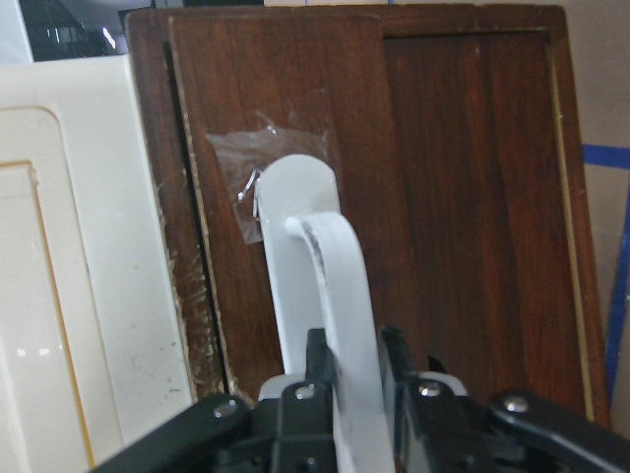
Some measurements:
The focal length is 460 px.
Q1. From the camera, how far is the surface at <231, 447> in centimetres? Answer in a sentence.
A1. The distance from the camera to the surface at <231, 447> is 10.1 cm.

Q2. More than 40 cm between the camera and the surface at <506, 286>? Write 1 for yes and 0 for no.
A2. 0

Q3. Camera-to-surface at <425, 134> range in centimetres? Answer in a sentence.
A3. The distance from the camera to the surface at <425, 134> is 21.1 cm.

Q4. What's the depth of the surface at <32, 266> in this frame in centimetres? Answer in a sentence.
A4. In this image, the depth of the surface at <32, 266> is roughly 17.1 cm.

